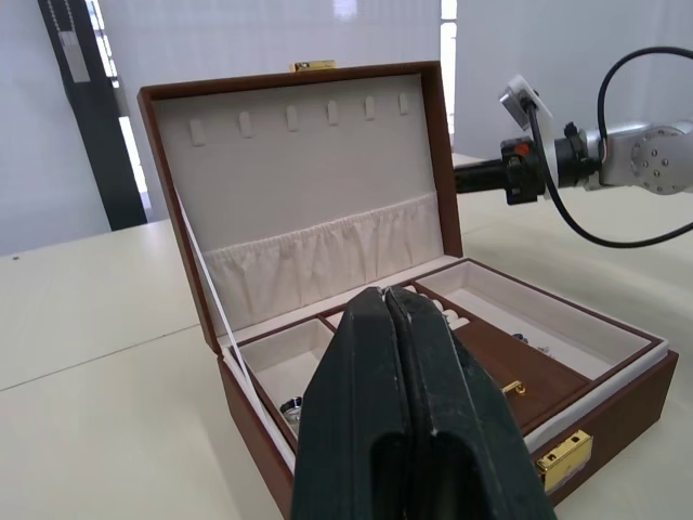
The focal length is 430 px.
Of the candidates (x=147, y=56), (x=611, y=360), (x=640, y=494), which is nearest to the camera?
(x=640, y=494)

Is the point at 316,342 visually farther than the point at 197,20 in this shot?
No

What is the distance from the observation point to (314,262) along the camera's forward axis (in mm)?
344

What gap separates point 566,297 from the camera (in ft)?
1.351

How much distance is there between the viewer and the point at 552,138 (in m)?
0.373

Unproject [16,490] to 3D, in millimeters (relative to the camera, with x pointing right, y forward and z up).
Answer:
(-204, 262, -144)

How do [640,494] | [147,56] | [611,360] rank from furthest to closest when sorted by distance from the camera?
[147,56]
[611,360]
[640,494]

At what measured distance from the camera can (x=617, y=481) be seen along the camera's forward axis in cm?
23.0

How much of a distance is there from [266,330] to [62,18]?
2.388ft

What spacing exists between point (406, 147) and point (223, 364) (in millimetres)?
232

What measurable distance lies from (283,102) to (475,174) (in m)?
0.206

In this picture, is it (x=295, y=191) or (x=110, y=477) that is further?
(x=295, y=191)

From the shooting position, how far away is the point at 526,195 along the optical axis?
40.8 cm

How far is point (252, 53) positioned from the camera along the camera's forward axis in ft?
2.806

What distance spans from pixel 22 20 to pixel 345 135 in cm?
72.9

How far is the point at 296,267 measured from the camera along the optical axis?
337 mm

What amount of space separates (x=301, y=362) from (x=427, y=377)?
0.872 feet

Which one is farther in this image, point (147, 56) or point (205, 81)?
point (147, 56)

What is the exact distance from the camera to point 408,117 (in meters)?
0.370

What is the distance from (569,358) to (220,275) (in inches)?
9.86

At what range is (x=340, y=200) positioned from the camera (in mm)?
350

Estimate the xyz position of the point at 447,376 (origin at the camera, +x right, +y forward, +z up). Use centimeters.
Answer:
(1.5, 6.6, -1.8)

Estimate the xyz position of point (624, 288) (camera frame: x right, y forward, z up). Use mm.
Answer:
(271, 416, -31)
